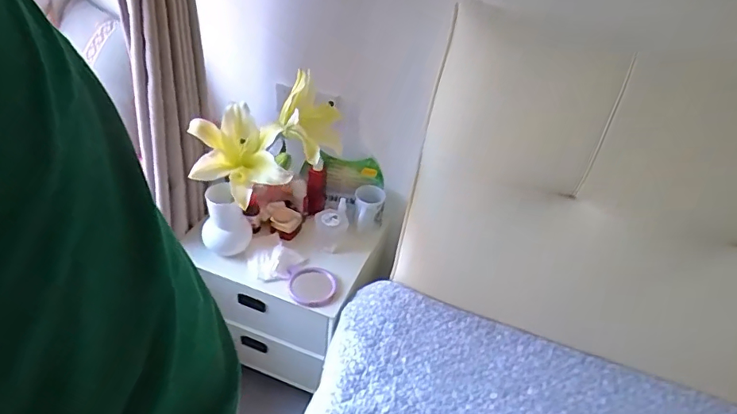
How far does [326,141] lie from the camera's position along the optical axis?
1073 mm

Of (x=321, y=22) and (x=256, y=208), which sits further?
(x=256, y=208)

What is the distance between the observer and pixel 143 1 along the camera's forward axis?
3.003ft

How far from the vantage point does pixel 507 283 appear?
109.9 centimetres

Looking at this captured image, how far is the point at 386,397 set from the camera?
36.79 inches

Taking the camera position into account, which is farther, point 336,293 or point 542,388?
point 336,293

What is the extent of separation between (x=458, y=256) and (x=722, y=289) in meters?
0.497

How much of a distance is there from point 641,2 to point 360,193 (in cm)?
84.5

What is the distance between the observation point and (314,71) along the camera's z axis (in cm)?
119.7

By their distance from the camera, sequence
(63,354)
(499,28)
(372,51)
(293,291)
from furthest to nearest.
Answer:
(293,291)
(372,51)
(499,28)
(63,354)

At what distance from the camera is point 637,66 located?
64.4 centimetres

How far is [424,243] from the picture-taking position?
122.1cm

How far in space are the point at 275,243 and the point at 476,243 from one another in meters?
0.478

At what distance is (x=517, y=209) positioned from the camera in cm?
100.1

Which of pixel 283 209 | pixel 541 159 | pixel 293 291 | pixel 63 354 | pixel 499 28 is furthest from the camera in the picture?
pixel 283 209

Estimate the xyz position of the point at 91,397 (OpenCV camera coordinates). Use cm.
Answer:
(-11.6, 8.0, 21.1)

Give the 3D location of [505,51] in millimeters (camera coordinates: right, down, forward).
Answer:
(201, -229, 738)

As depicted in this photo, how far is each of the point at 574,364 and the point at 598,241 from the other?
0.824 feet

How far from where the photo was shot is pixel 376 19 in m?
0.893

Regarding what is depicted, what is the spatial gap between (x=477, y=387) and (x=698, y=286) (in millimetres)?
445

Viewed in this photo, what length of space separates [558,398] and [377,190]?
614 millimetres

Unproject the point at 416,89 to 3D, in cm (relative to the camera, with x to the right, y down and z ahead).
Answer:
(10.1, -24.7, 105.4)

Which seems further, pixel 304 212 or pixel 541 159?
pixel 304 212
